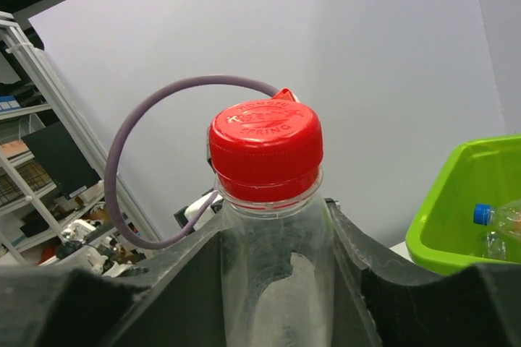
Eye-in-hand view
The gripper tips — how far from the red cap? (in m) 0.066
